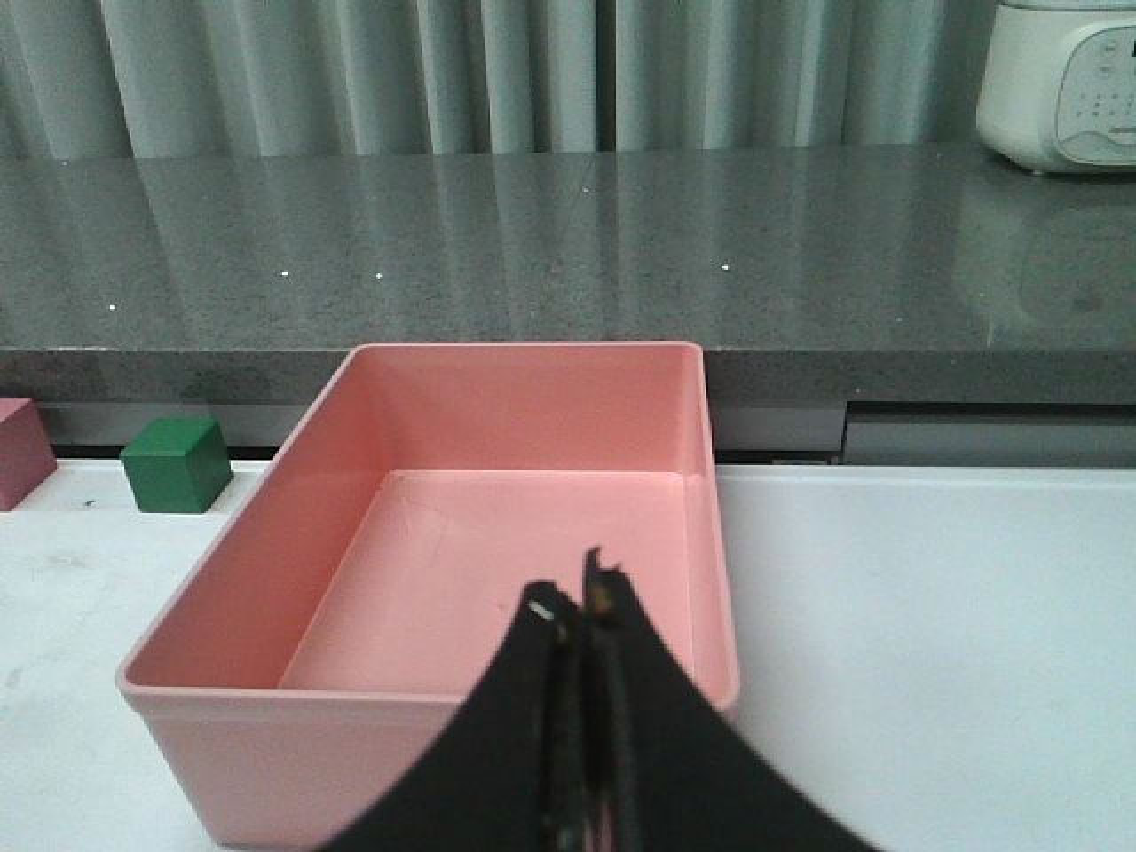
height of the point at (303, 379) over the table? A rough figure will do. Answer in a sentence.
It's 0.07 m up.

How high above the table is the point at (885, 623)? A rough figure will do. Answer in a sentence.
It's 0.00 m up.

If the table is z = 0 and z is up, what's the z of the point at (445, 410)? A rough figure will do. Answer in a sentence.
Its height is 0.05 m.

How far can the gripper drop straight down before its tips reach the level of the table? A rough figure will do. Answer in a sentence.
The drop is 0.27 m.

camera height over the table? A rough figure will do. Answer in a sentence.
It's 0.35 m up.

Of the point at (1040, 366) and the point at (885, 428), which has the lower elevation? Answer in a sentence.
It's the point at (885, 428).

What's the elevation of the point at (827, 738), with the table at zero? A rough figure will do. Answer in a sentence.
It's 0.00 m up.

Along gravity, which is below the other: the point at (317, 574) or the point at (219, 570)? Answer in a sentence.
It's the point at (317, 574).

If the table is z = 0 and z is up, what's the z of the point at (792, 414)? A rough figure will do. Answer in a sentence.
Its height is 0.03 m.

